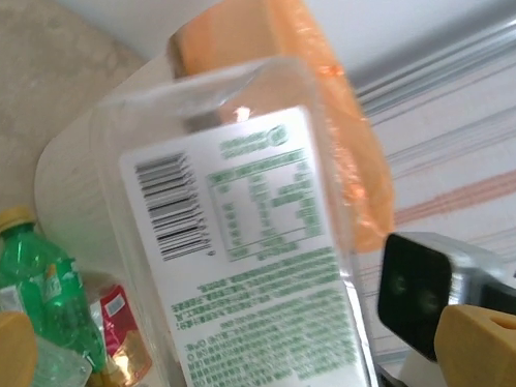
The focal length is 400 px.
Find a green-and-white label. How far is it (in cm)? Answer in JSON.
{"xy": [226, 198], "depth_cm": 11.7}
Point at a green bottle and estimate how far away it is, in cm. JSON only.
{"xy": [27, 257], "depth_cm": 34.2}
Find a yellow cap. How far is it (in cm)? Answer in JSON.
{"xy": [18, 215], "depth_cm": 35.5}
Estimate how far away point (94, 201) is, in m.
0.365
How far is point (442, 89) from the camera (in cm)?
75.6
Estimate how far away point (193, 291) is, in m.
0.118
